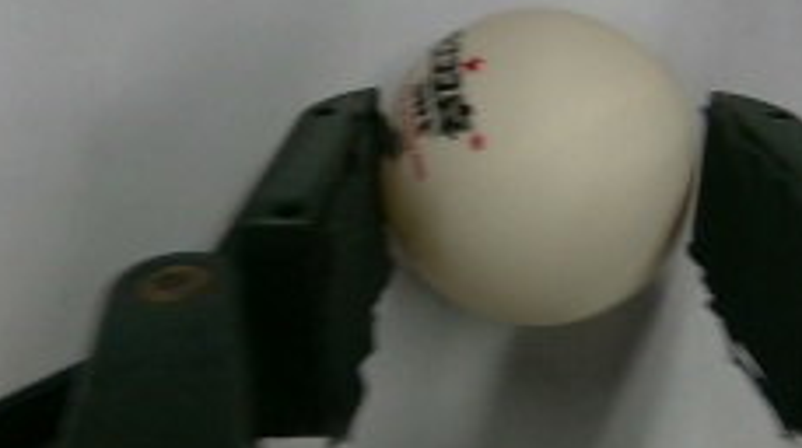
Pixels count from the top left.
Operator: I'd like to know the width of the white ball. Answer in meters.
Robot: Maybe 0.034 meters.
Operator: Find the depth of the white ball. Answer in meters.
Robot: 0.084 meters from the camera.
